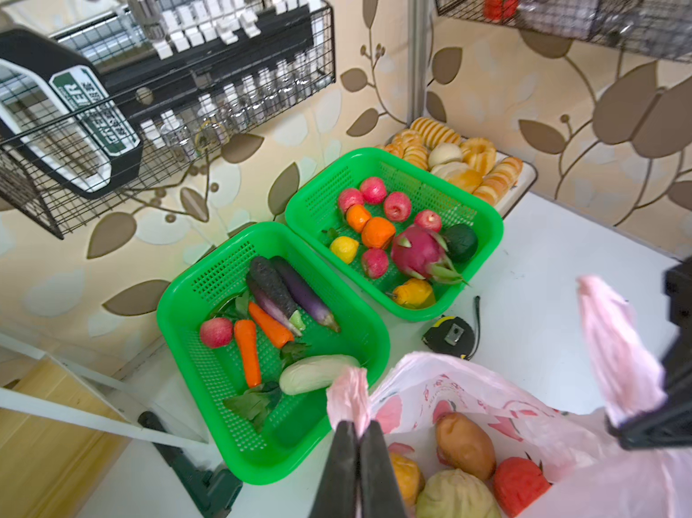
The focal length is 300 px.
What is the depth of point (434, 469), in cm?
42.1
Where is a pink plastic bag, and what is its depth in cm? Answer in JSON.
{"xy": [660, 505], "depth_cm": 17.2}
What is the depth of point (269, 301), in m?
0.550
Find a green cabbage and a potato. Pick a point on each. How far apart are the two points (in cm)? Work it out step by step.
Green cabbage: pixel (457, 507), depth: about 33.5 cm
Potato: pixel (466, 448), depth: about 37.4 cm
Gap in the image plane: about 4.7 cm
Depth gap = 37.4 - 33.5 = 3.9 cm
Total distance = sqrt(gap in the image plane^2 + depth gap^2) = sqrt(4.7^2 + 3.9^2) = 6.1 cm
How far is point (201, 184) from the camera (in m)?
0.524
